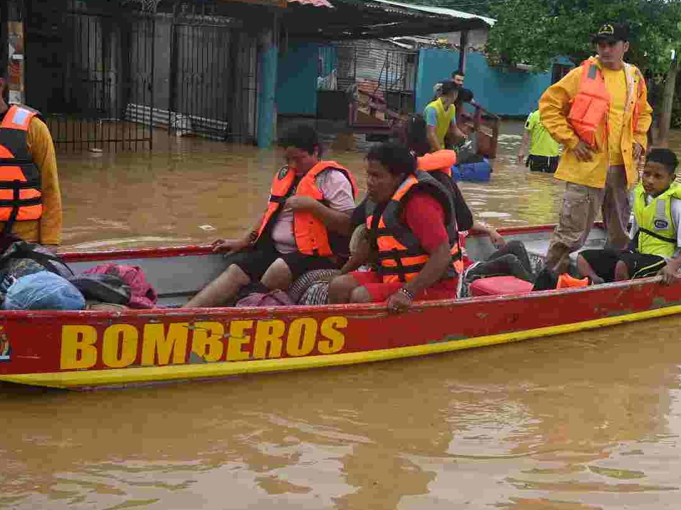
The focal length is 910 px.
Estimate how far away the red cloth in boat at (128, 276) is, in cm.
487.9
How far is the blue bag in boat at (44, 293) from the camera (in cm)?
410.9
